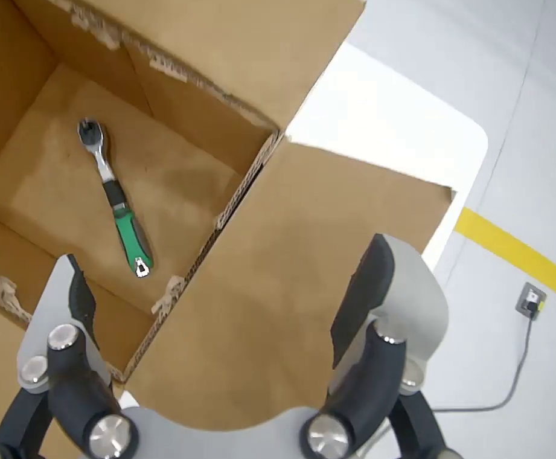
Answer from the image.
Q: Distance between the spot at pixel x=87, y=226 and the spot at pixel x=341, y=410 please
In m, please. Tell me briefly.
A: They're about 0.377 m apart.
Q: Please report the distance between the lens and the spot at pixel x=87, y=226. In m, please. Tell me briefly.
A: That's 0.343 m.
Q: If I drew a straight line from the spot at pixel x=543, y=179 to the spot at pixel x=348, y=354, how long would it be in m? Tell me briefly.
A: About 1.604 m.
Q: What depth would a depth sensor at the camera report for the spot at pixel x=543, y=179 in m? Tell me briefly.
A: The camera is 1.273 m from the spot at pixel x=543, y=179.
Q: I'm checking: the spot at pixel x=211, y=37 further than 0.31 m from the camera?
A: No
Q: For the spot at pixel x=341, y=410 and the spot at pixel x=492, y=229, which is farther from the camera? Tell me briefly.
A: The spot at pixel x=492, y=229 is more distant.
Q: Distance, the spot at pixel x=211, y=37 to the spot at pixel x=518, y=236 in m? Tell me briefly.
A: That's roughly 1.395 m.
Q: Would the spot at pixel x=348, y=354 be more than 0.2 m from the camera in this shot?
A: No
